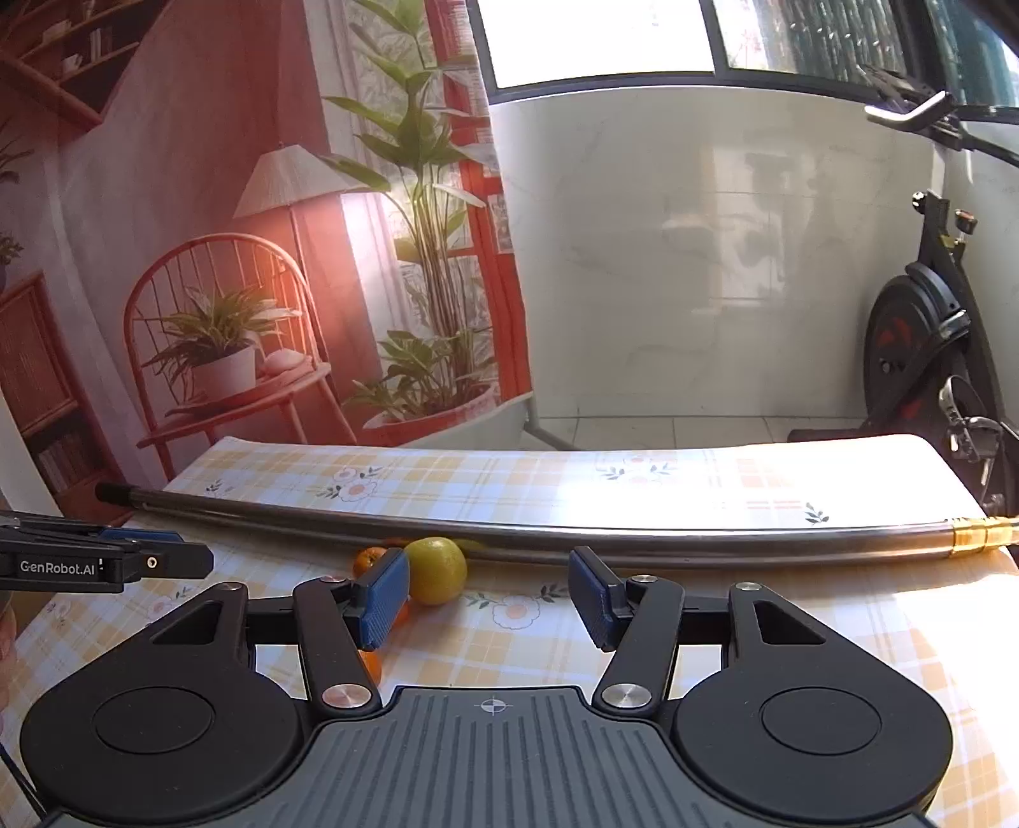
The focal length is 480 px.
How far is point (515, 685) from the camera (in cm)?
24.8
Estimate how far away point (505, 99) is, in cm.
105.9
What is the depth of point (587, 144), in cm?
105.4
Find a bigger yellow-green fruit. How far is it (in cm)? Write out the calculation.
Pixel: (437, 558)
Edge pixels: (433, 537), (441, 604)
Apparent size = sqrt((441 - 433)**2 + (604 - 537)**2) = 67 px
True size ~ 4.5 cm
Distance = focal length * true size / apparent size = 480 * 4.5 / 67 = 32.2 cm
